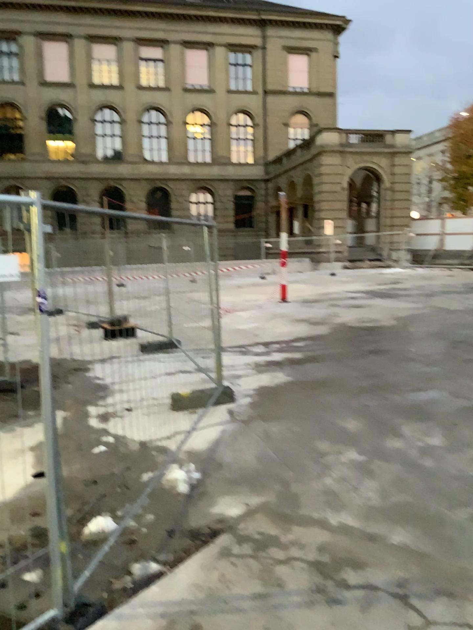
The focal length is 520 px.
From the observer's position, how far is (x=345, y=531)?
312 cm

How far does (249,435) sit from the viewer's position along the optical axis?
4.79m

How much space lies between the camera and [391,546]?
2945 mm

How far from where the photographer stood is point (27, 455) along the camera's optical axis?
472 cm

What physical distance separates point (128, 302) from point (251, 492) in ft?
5.44

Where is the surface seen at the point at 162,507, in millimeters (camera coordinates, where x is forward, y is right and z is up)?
(3602, -501, -1370)

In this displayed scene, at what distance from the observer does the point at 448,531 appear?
10.1ft

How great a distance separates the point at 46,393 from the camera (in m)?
2.21

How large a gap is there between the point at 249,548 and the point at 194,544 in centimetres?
33

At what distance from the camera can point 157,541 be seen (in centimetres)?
313

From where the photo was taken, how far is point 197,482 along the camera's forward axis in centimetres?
396

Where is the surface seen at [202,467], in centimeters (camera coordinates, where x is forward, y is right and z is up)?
(421, -27, -128)

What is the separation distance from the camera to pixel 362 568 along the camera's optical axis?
2732 mm

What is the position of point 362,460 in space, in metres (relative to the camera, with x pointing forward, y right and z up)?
(4.14, 1.00, -1.20)
